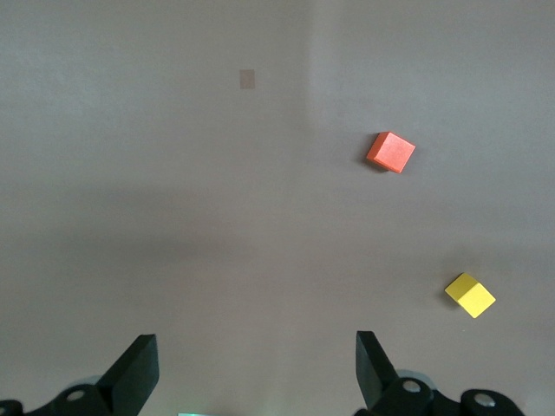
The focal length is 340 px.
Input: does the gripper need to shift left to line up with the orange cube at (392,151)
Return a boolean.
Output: false
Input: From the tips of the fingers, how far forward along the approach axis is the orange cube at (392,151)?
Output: 0.366m
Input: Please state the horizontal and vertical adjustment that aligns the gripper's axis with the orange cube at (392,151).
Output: right 0.183m and up 0.124m
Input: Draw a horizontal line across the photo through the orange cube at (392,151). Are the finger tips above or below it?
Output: below
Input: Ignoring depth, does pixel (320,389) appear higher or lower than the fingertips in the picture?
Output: lower
